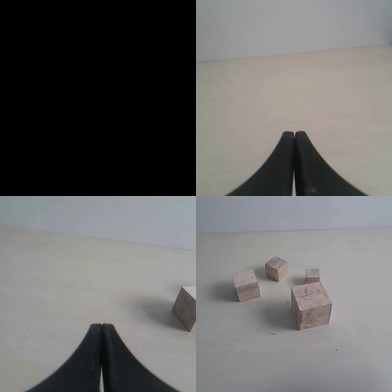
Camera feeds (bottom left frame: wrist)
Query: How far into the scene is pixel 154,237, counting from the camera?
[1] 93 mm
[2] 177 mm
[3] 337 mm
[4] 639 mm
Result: [4]
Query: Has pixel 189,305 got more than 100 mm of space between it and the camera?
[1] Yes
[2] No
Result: [1]
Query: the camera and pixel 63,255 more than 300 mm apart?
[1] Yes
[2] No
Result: [1]
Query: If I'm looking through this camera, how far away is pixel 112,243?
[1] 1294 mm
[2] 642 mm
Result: [2]
